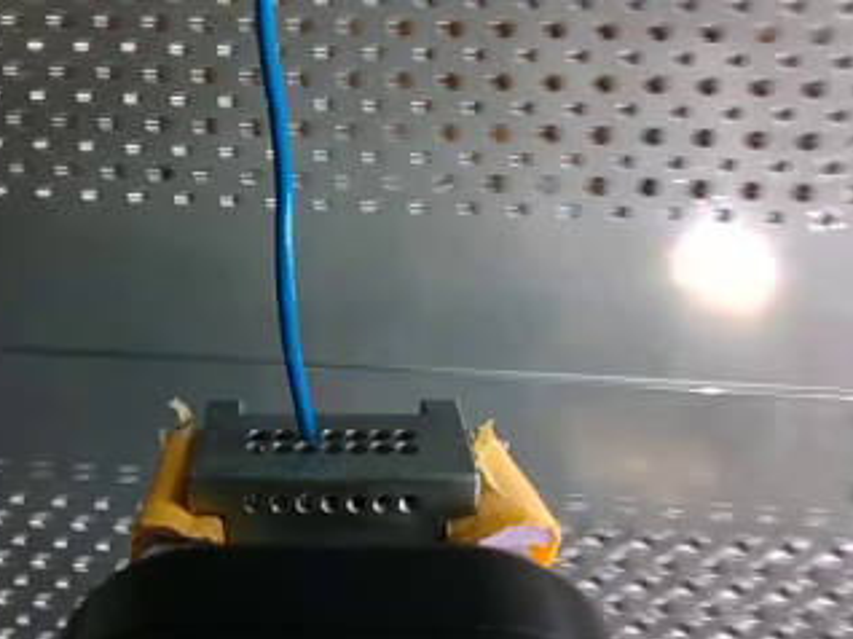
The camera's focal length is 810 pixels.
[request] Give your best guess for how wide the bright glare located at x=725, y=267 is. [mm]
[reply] About 45 mm, judging by the image.
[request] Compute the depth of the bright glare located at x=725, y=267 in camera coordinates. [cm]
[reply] I'd say 32.9 cm.
